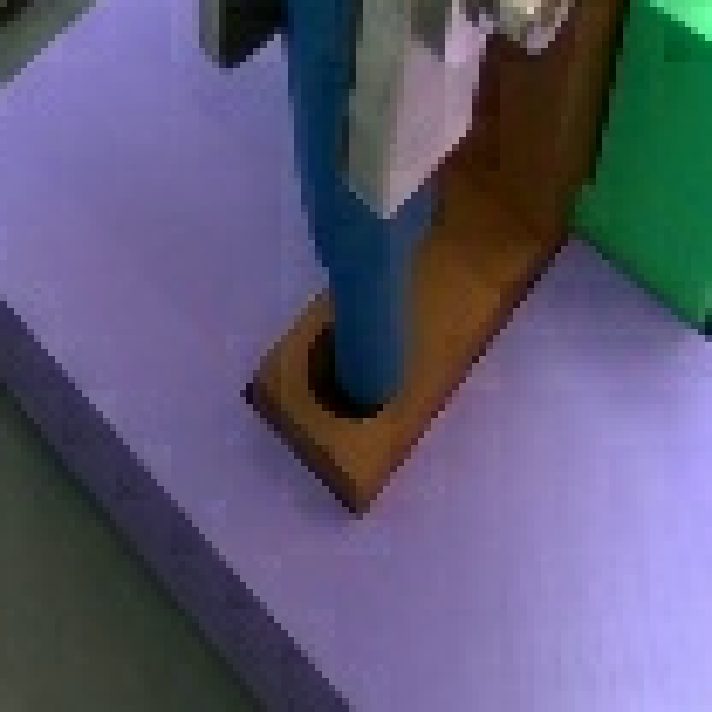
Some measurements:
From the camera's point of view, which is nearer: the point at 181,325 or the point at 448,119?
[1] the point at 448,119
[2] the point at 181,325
[1] the point at 448,119
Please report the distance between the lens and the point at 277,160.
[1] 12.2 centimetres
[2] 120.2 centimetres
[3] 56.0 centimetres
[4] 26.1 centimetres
[4] 26.1 centimetres
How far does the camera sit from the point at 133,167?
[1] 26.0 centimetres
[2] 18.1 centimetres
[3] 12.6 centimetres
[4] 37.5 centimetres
[1] 26.0 centimetres
